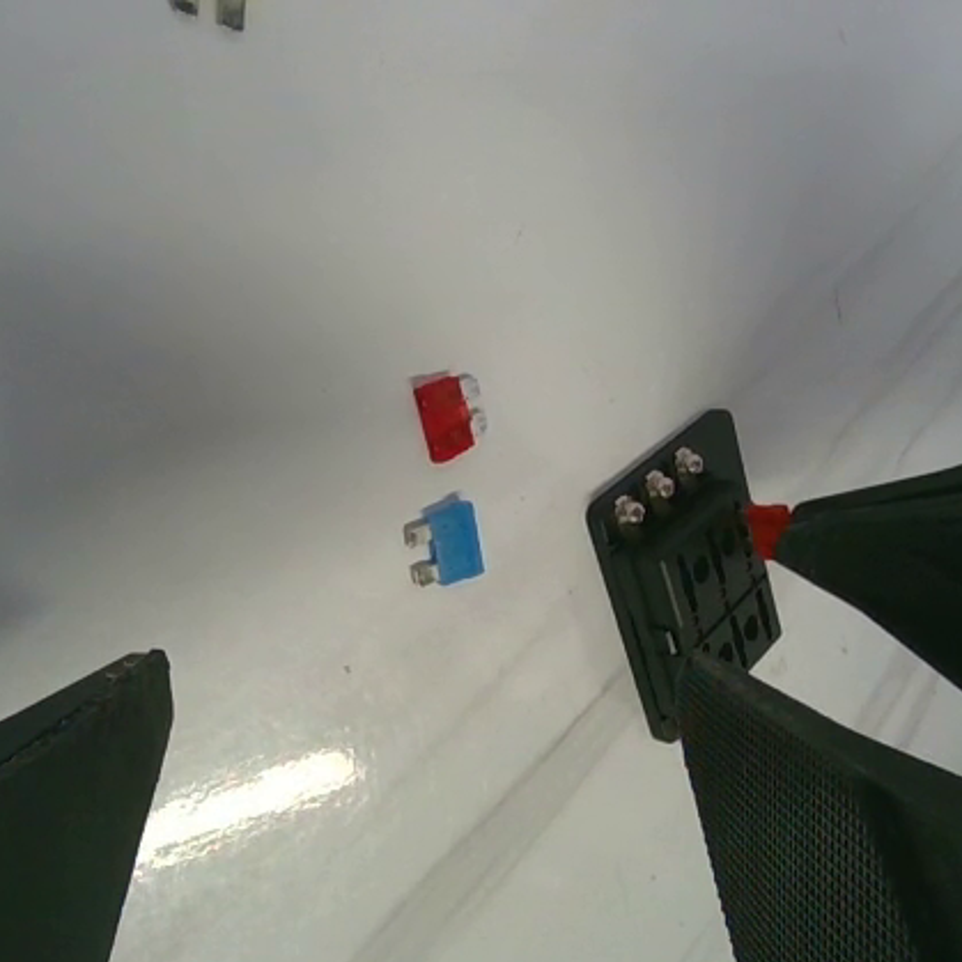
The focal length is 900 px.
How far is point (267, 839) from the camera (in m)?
0.200
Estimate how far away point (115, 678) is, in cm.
13.3
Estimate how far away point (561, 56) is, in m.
0.230
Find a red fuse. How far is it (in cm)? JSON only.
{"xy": [455, 423], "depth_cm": 21.7}
